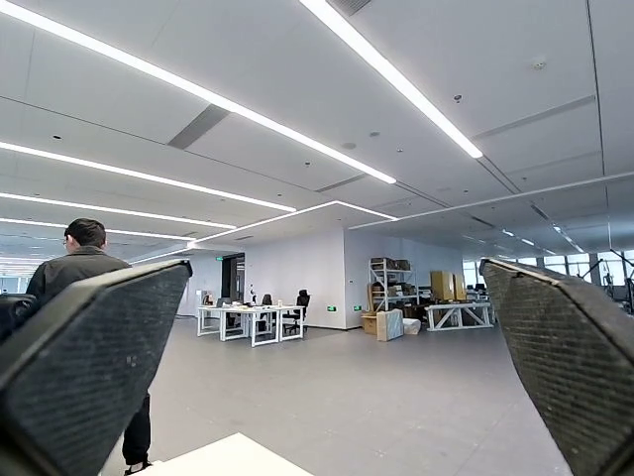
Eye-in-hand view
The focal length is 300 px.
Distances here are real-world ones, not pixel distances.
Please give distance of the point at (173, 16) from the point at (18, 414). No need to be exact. 2.26 meters
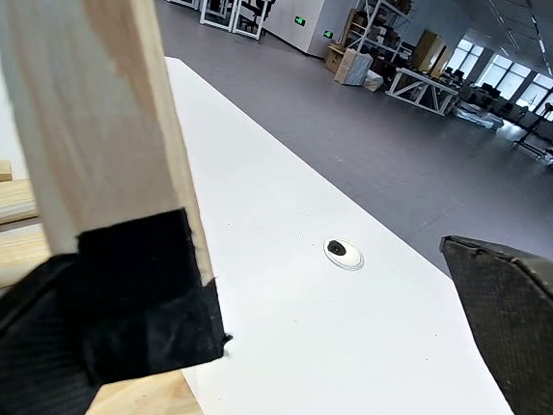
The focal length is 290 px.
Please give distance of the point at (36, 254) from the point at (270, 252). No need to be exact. 0.21 meters
